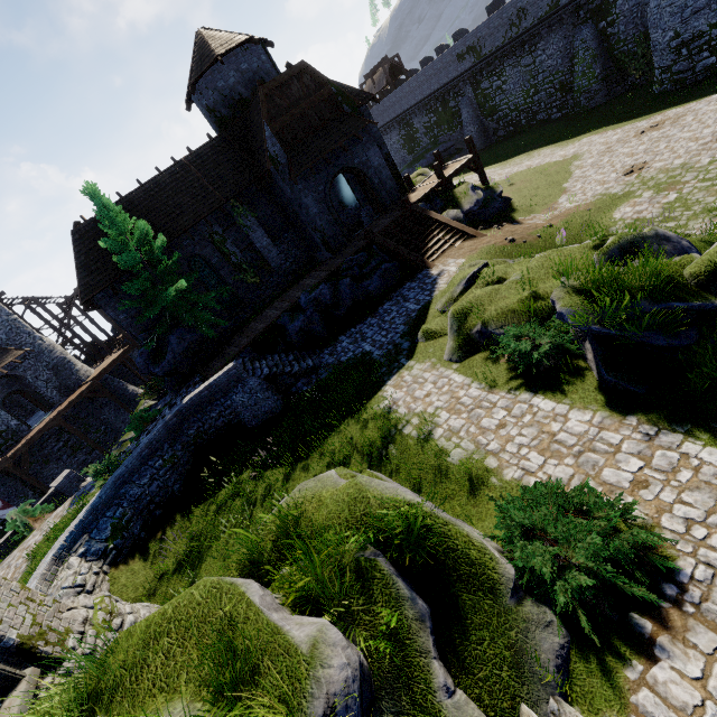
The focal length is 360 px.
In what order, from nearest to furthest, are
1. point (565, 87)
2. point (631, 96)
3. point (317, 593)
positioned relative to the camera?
1. point (317, 593)
2. point (631, 96)
3. point (565, 87)

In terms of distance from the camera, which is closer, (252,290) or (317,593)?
(317,593)

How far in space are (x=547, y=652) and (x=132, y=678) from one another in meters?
4.68

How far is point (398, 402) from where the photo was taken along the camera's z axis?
11133mm

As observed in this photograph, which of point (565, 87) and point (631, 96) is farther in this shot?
point (565, 87)

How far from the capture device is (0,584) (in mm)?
7469

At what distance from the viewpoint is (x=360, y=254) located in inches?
744

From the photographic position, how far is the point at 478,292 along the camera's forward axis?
38.0 ft

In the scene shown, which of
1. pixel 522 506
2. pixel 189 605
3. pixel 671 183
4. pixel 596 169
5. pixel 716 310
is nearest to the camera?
pixel 189 605

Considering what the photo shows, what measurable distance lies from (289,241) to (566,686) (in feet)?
77.5

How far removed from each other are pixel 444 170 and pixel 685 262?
1965 centimetres

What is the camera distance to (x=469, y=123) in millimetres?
40719

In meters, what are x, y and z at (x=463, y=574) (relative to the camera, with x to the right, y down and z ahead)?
(1.43, 2.95, 4.91)

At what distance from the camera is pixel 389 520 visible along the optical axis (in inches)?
205

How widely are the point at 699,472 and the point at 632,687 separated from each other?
10.2 feet

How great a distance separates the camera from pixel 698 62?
891 inches

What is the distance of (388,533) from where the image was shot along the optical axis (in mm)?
5102

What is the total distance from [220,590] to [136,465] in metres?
10.9

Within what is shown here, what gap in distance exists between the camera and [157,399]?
90.2 feet

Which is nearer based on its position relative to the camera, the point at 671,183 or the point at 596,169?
the point at 671,183

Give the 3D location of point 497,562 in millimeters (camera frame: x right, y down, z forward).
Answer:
(1921, 2816, 4938)

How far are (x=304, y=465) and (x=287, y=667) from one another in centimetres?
820

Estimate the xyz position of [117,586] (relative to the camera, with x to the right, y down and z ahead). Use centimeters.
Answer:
(-712, 673, 1058)
